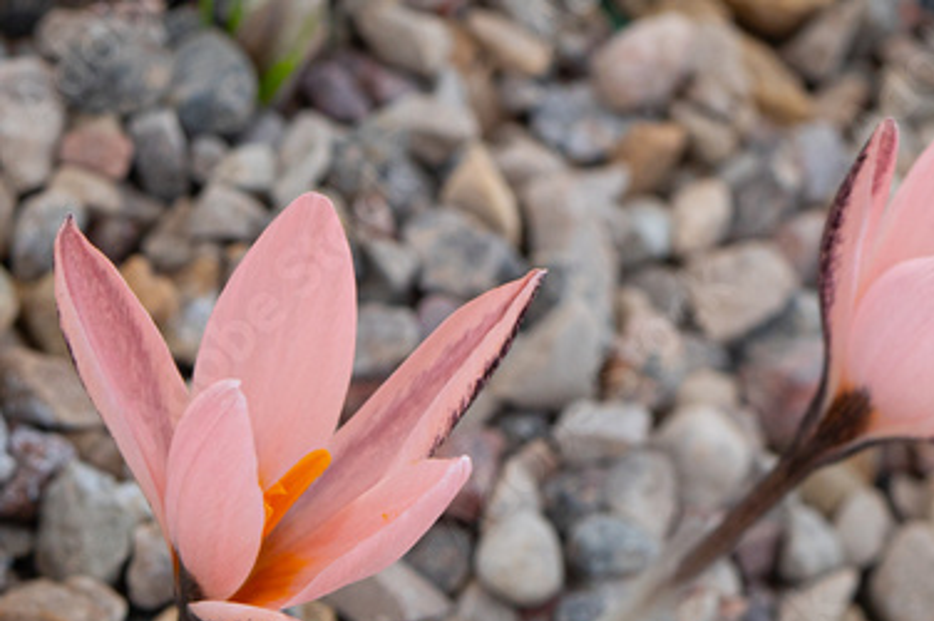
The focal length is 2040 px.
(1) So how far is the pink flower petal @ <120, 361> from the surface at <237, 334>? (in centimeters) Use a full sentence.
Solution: The vector from the pink flower petal @ <120, 361> to the surface at <237, 334> has a length of 1.3 centimeters.
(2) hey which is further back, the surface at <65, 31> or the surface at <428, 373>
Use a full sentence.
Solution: Looking at the surface at <65, 31> and the surface at <428, 373>, the one further back is the surface at <65, 31>.
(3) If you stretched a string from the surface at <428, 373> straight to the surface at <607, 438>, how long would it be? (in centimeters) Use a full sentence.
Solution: A straight line from the surface at <428, 373> to the surface at <607, 438> would be 10.4 centimeters long.
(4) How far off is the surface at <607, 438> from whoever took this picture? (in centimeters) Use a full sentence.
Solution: Looking through the camera, the surface at <607, 438> is about 32.6 centimeters away.
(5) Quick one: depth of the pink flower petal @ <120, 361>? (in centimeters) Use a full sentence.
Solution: The photo places the pink flower petal @ <120, 361> at a depth of 21.6 centimeters.
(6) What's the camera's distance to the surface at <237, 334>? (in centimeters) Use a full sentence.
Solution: The camera is separated from the surface at <237, 334> by 22.2 centimeters.
